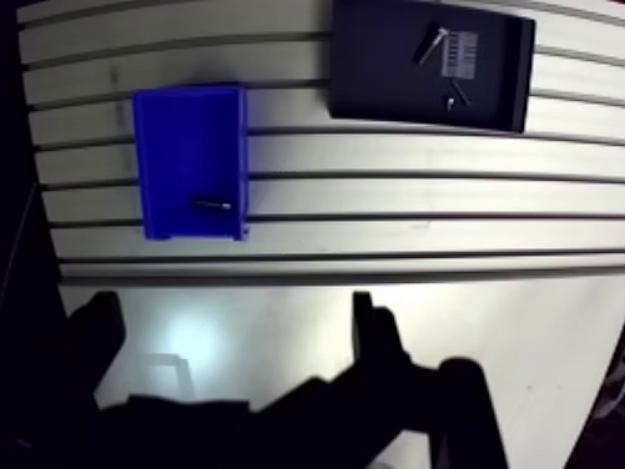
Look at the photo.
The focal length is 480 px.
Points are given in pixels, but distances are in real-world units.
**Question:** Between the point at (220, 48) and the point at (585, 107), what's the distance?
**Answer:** 419 millimeters

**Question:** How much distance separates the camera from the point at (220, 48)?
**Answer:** About 463 millimeters from the camera.

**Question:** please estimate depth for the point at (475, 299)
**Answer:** Approximately 572 millimeters.

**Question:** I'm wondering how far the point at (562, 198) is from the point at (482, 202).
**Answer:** Around 109 millimeters, point to point.

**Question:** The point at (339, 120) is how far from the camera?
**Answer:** Around 498 millimeters.

